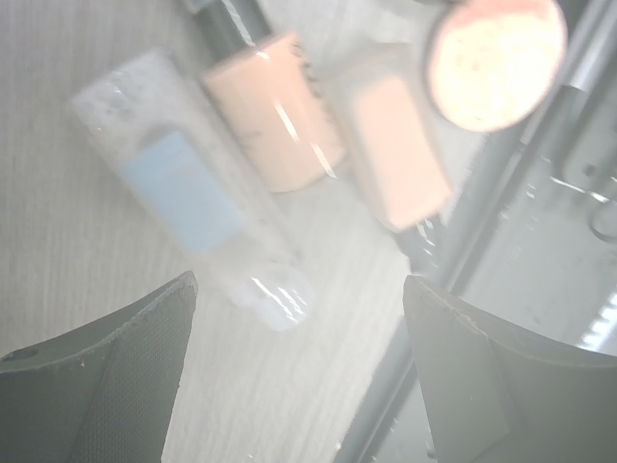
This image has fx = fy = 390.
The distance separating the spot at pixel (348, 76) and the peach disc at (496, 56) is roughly sixty-nine millimetres.
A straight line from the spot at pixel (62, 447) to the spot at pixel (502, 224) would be two hundred ten millimetres long.
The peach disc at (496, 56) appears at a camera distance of one hundred fifty-nine millimetres.
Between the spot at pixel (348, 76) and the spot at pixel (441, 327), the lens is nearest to the spot at pixel (441, 327).
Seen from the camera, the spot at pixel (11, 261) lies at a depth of one hundred sixty-seven millimetres.
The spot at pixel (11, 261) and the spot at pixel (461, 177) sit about two hundred nine millimetres from each other.
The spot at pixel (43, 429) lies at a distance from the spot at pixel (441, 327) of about ninety-three millimetres.
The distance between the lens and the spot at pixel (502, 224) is two hundred eleven millimetres.
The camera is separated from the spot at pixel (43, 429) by sixty-two millimetres.
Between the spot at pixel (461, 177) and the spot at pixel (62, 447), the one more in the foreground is the spot at pixel (62, 447).
